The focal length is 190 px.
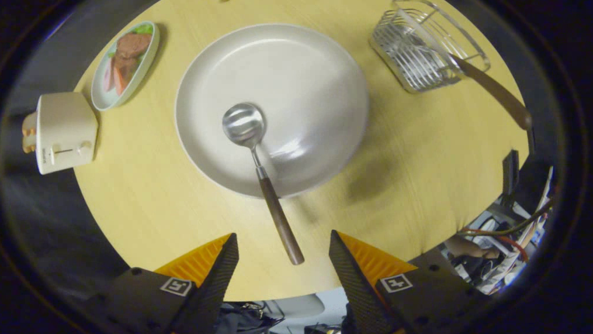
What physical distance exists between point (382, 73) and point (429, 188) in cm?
16.0

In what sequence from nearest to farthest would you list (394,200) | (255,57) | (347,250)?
(347,250), (255,57), (394,200)

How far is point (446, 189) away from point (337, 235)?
16.8 centimetres

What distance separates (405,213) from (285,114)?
0.189m

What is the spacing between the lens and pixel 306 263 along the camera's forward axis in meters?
0.222

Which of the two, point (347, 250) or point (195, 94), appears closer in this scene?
point (347, 250)

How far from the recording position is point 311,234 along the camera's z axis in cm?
21.4

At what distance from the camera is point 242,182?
0.630 feet

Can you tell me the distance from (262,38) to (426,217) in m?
0.311

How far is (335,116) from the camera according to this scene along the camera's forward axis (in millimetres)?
179

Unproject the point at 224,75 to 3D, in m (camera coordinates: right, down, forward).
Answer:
(-0.079, -0.119, 0.181)

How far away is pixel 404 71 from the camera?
0.147 meters

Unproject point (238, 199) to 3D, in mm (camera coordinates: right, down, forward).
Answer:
(-68, 44, 215)

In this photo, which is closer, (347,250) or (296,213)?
(347,250)

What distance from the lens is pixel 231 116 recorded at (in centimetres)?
18.8

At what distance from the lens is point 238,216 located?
0.718ft

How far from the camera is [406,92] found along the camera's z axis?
0.575ft

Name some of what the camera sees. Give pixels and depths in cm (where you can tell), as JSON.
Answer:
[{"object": "bench", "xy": [422, 171], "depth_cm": 18.7}, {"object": "plate", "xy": [305, 83], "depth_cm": 17.9}, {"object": "spoon", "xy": [261, 171], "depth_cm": 17.9}, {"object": "fork", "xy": [492, 92]}, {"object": "holder", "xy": [425, 45]}, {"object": "toaster", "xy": [65, 131]}]
